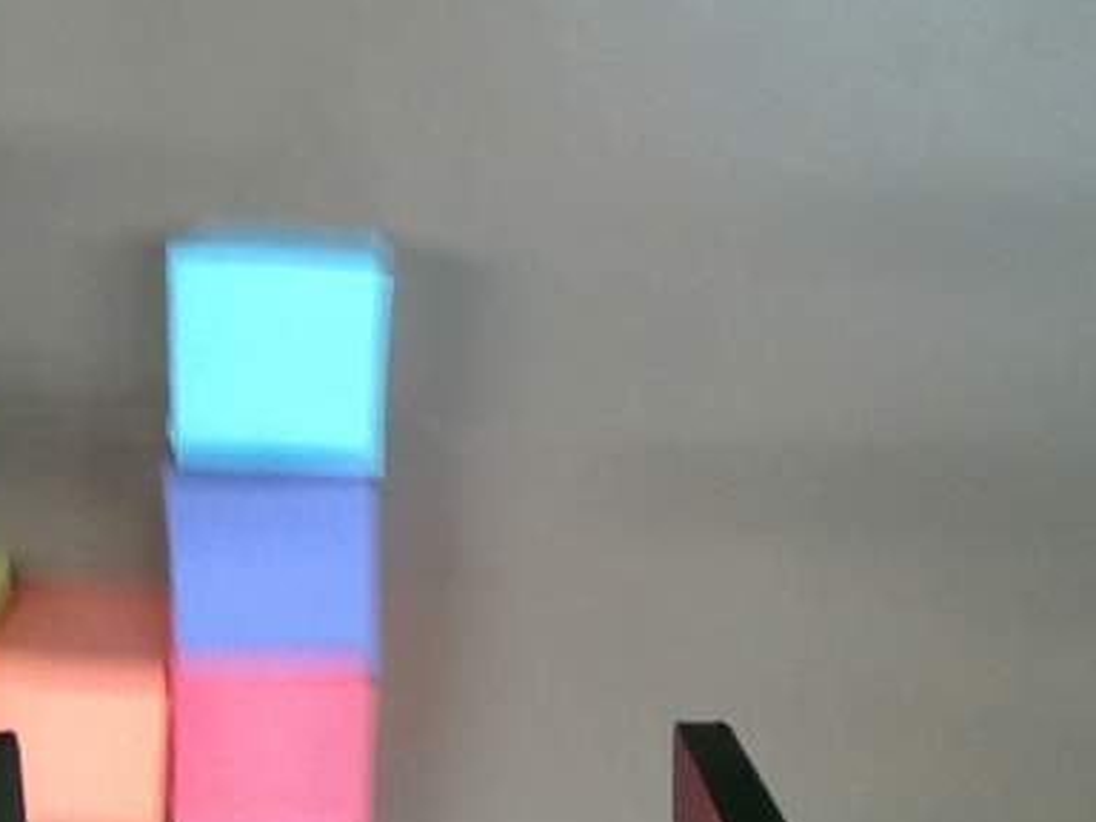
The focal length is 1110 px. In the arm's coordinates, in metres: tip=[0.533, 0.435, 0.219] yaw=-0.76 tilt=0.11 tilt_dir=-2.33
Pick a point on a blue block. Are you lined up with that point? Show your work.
Blue block: at (281, 312)
Going straight down, the gripper lands at: (379, 429)
Error right in the image ≈ -0.027 m
Error up in the image ≈ 0.035 m
Image right, in the arm's axes = (cos(yaw), sin(yaw)) = (cos(-0.76), sin(-0.76)) = (0.725, -0.689)
Image up, in the arm's axes = (-sin(yaw), cos(yaw)) = (0.689, 0.725)
Move = error right · image right + error up · image up = -0.027 · (0.725, -0.689) + 0.035 · (0.689, 0.725) = (0.005, 0.044) m
New position = tip + move = (0.533, 0.435) + (0.005, 0.044) = (0.538, 0.479) m
Distance to move = √(0.005² + 0.044²) = 0.044 m
Lined up (within 0.02 m)? 0.044 ≥ 0.02, so no
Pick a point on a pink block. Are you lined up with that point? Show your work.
Pink block: at (275, 737)
Going straight down, the gripper lands at: (379, 429)
Error right in the image ≈ -0.035 m
Error up in the image ≈ -0.100 m
Image right, in the arm's axes = (cos(yaw), sin(yaw)) = (cos(-0.76), sin(-0.76)) = (0.725, -0.689)
Image up, in the arm's axes = (-sin(yaw), cos(yaw)) = (0.689, 0.725)
Move = error right · image right + error up · image up = -0.035 · (0.725, -0.689) + (-0.100) · (0.689, 0.725) = (-0.094, -0.048) m
New position = tip + move = (0.533, 0.435) + (-0.094, -0.048) = (0.439, 0.387) m
Distance to move = √((-0.094)² + (-0.048)²) = 0.106 m
Lined up (within 0.02 m)? 0.106 ≥ 0.02, so no
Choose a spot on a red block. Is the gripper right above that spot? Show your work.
Red block: at (69, 669)
Going straight down, the gripper lands at: (379, 429)
Error right in the image ≈ -0.098 m
Error up in the image ≈ -0.078 m
Image right, in the arm's axes = (cos(yaw), sin(yaw)) = (cos(-0.76), sin(-0.76)) = (0.725, -0.689)
Image up, in the arm's axes = (-sin(yaw), cos(yaw)) = (0.689, 0.725)
Move = error right · image right + error up · image up = -0.098 · (0.725, -0.689) + (-0.078) · (0.689, 0.725) = (-0.125, 0.011) m
New position = tip + move = (0.533, 0.435) + (-0.125, 0.011) = (0.408, 0.446) m
Distance to move = √((-0.125)² + 0.011²) = 0.125 m
Lined up (within 0.02 m)? 0.125 ≥ 0.02, so no
